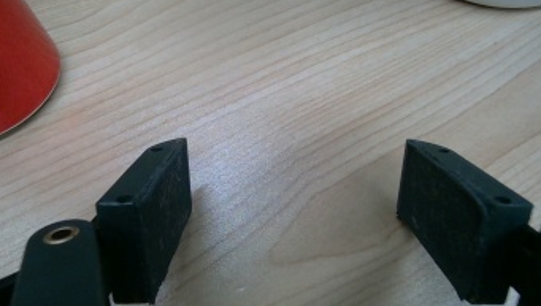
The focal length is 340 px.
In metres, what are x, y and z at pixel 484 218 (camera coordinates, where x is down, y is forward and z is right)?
(0.011, 0.062, 0.038)

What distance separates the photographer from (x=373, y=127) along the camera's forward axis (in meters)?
0.12

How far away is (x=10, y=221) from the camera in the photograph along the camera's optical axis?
0.10m

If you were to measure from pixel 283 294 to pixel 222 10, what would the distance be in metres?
0.12

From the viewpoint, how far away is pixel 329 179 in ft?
0.36

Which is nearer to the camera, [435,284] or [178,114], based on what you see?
[435,284]

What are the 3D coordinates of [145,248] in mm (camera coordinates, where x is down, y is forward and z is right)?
(17, 62, -23)

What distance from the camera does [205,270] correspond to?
0.10 meters

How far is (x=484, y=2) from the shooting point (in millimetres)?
150

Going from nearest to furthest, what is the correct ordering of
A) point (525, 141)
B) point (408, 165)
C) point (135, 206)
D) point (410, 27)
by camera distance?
point (135, 206), point (408, 165), point (525, 141), point (410, 27)

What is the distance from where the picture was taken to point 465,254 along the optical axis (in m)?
0.07

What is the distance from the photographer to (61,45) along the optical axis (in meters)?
0.14

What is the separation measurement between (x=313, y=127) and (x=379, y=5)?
74 mm

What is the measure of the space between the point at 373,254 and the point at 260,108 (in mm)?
61

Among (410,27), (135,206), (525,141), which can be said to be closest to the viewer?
(135,206)

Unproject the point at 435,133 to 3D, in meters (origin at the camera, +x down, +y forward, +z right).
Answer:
(-0.007, 0.121, 0.057)

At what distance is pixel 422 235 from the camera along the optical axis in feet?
0.27

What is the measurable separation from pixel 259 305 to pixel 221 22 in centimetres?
11.0

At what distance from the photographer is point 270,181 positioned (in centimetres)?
11.0

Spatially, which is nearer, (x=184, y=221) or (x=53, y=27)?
(x=184, y=221)

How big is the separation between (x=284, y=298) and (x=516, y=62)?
0.13m

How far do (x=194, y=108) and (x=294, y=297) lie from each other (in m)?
0.07

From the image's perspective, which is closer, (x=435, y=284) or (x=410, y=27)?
(x=435, y=284)
